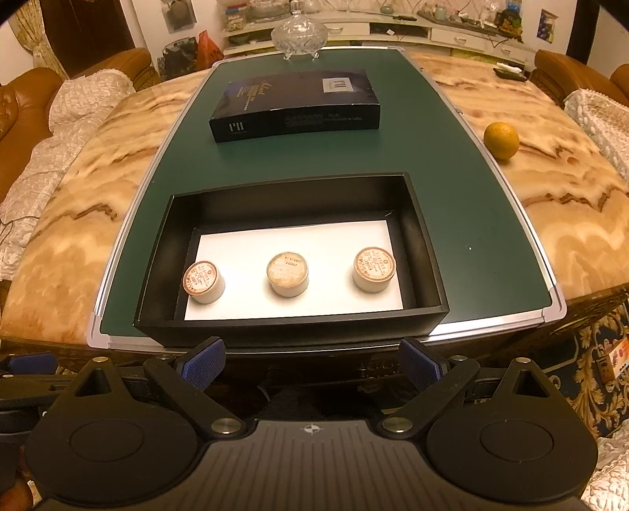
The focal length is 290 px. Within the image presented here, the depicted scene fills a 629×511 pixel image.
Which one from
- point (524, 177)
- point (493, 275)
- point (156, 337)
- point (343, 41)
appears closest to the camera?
point (156, 337)

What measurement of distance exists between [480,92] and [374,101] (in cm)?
40.6

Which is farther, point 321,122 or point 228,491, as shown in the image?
point 321,122

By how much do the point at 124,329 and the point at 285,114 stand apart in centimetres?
38.0

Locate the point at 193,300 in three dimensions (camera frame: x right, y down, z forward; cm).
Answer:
(-12.7, 3.2, 29.6)

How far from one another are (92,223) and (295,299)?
0.400 metres

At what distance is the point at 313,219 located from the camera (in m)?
0.339

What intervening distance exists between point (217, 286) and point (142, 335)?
109 mm

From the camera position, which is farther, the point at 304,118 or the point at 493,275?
the point at 304,118

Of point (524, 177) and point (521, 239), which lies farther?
point (524, 177)

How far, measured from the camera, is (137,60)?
1074 mm

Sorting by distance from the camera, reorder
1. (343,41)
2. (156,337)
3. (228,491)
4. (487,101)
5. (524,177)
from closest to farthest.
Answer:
(228,491) → (156,337) → (524,177) → (487,101) → (343,41)

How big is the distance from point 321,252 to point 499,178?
30.2cm

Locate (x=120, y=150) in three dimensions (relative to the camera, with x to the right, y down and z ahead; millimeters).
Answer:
(-435, -274, 523)

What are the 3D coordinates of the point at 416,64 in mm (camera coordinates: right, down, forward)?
(276, -545, 600)

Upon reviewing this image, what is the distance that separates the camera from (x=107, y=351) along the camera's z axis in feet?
0.913

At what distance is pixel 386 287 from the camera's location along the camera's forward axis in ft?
0.944

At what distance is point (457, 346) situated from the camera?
0.271m

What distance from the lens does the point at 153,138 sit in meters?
0.522

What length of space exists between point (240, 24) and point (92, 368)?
221.0 centimetres

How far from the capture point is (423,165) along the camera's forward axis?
0.383 m

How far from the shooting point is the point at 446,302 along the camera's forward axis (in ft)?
0.706

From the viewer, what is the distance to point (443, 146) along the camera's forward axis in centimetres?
40.6
